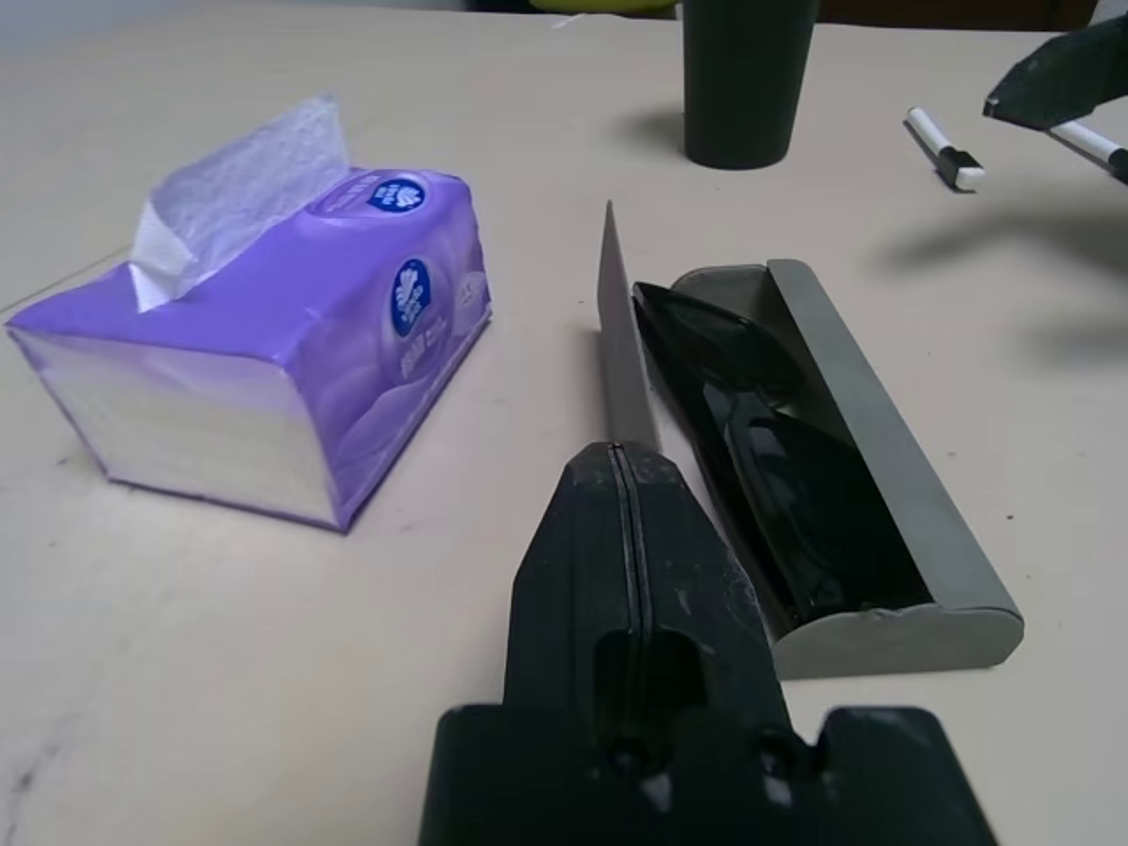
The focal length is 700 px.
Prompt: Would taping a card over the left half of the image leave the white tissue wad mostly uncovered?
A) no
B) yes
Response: A

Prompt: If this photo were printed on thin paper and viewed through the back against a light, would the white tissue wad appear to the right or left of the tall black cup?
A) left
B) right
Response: B

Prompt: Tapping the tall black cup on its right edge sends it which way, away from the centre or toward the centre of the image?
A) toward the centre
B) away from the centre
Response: A

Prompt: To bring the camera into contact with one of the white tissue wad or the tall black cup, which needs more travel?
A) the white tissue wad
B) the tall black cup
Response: B

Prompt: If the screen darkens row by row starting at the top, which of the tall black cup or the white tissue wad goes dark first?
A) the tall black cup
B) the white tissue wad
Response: A

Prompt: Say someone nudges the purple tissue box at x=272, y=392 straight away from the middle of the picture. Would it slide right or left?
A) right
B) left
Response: B

